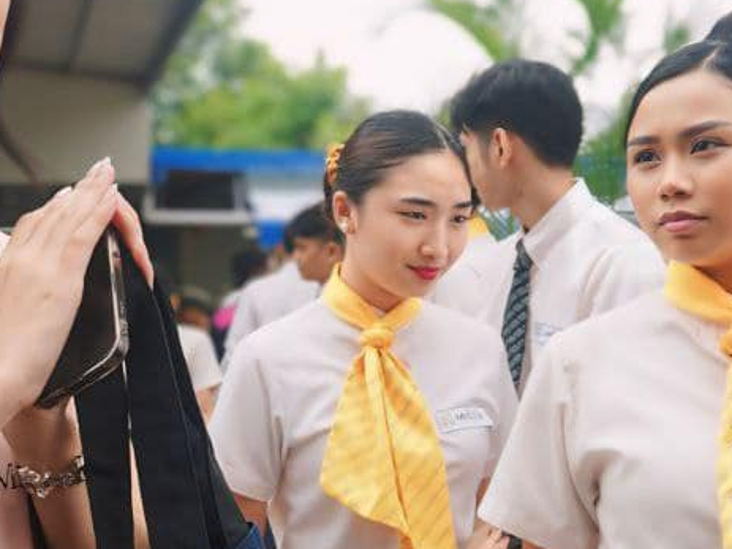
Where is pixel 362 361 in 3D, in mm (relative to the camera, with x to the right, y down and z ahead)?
(-10, 190, 2643)

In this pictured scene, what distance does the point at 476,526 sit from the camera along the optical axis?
8.76 feet

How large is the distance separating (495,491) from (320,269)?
3.86 m

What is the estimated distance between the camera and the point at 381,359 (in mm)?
2636

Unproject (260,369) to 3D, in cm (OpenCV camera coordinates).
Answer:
(-23, 21, 265)

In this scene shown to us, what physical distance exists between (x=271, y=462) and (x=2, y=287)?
1656mm

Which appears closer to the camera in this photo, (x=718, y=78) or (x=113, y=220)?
(x=113, y=220)

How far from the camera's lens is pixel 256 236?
16575mm

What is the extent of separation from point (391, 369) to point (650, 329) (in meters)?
0.78

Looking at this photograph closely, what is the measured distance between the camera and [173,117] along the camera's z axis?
4050 cm

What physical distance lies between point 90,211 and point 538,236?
89.9 inches

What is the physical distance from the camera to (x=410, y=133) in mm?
2740

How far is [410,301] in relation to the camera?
2779 mm

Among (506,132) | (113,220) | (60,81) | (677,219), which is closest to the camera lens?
(113,220)

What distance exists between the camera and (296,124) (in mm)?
40564

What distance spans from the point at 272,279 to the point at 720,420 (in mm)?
4683

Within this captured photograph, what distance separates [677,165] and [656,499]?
53cm

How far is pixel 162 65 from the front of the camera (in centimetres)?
1283

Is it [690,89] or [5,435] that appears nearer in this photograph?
[5,435]

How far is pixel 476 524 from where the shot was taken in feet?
8.73

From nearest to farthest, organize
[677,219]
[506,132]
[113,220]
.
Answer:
1. [113,220]
2. [677,219]
3. [506,132]

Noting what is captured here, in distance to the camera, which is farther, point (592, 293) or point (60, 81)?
point (60, 81)

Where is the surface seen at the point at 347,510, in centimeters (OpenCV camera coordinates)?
(-4, 49, 253)
